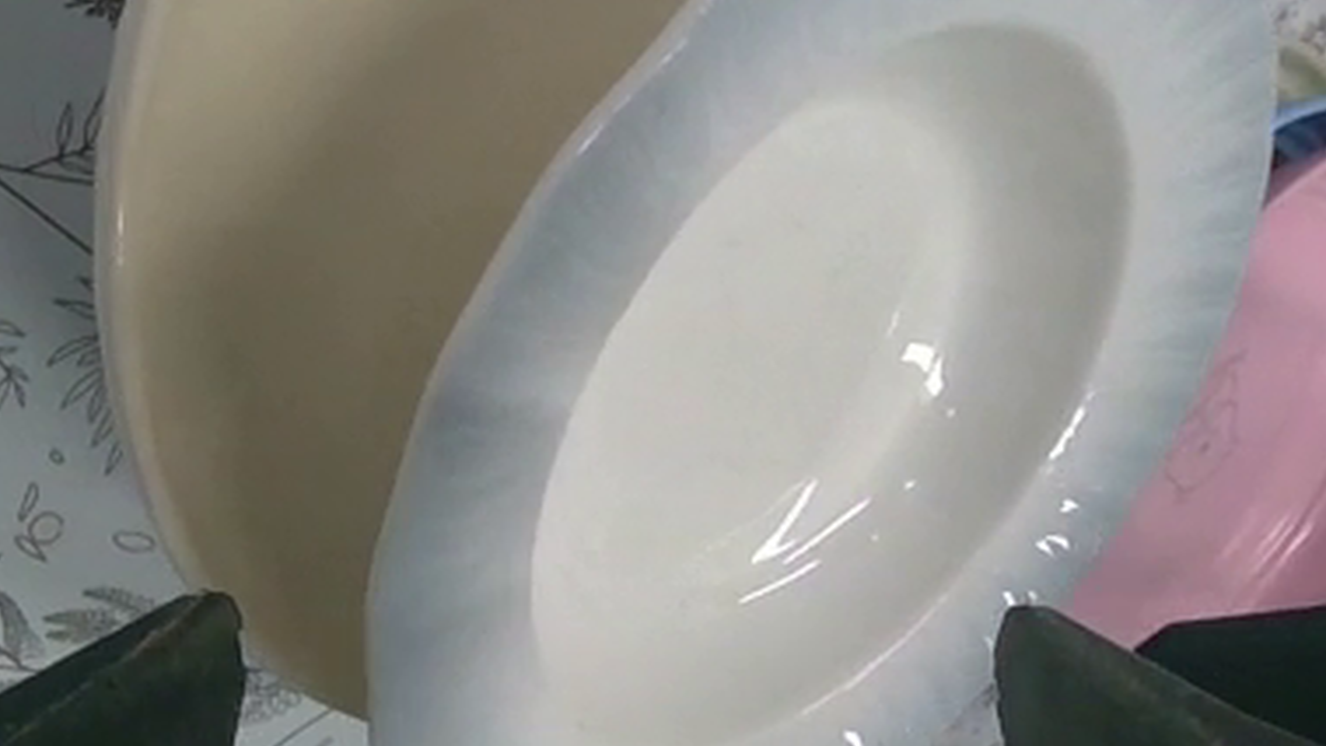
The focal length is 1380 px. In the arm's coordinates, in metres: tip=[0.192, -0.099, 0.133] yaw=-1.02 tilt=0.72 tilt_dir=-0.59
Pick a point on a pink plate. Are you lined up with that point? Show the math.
Pink plate: at (1296, 453)
Going straight down, the gripper lands at: (497, 531)
Gap right in the image: about 0.341 m
Gap up in the image: about -0.154 m (measured parallel to the ground, though from here the point appears above the landing spot)
Image right, in the arm's axes = (cos(yaw), sin(yaw)) = (cos(-1.02), sin(-1.02)) = (0.523, -0.852)
Image up, in the arm's axes = (-sin(yaw), cos(yaw)) = (0.852, 0.523)
Move = gap right * image right + gap up * image up = 0.341 * (0.523, -0.852) + (-0.154) * (0.852, 0.523) = (0.047, -0.371) m
Target = tip + move = (0.192, -0.099) + (0.047, -0.371) = (0.239, -0.470) m
Distance to move = sqrt(0.047^2 + (-0.371)^2) = 0.374 m
Lined up (within 0.02 m)? 0.374 >= 0.02, so no
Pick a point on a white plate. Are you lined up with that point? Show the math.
White plate: at (830, 348)
Going straight down, the gripper lands at: (497, 531)
Gap right in the image: about 0.093 m
Gap up in the image: about -0.023 m (measured parallel to the ground, though from here the point appears above the landing spot)
Image right, in the arm's axes = (cos(yaw), sin(yaw)) = (cos(-1.02), sin(-1.02)) = (0.523, -0.852)
Image up, in the arm's axes = (-sin(yaw), cos(yaw)) = (0.852, 0.523)
Move = gap right * image right + gap up * image up = 0.093 * (0.523, -0.852) + (-0.023) * (0.852, 0.523) = (0.029, -0.091) m
Target = tip + move = (0.192, -0.099) + (0.029, -0.091) = (0.221, -0.190) m
Distance to move = sqrt(0.029^2 + (-0.091)^2) = 0.096 m
Lined up (within 0.02 m)? 0.096 >= 0.02, so no
